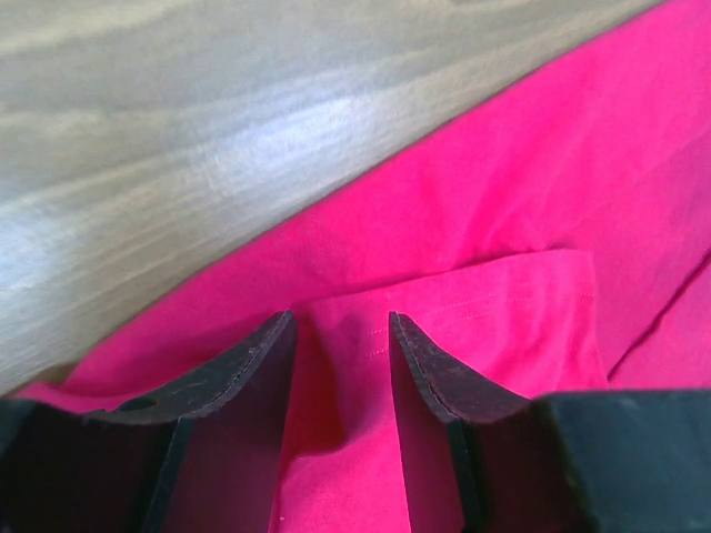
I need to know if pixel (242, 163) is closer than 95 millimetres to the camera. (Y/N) N
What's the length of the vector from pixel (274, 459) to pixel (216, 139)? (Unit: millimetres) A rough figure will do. I'd say 100 millimetres.
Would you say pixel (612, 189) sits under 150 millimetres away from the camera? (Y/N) N
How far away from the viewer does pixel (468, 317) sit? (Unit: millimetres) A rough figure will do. Roughly 186 millimetres from the viewpoint.
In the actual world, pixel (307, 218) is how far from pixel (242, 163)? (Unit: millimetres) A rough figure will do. About 28 millimetres apart.
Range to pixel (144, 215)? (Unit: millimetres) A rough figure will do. I'd say 135 millimetres.
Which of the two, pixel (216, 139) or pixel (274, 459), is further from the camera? Pixel (216, 139) is more distant.
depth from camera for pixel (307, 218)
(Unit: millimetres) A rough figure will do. Its depth is about 155 millimetres.
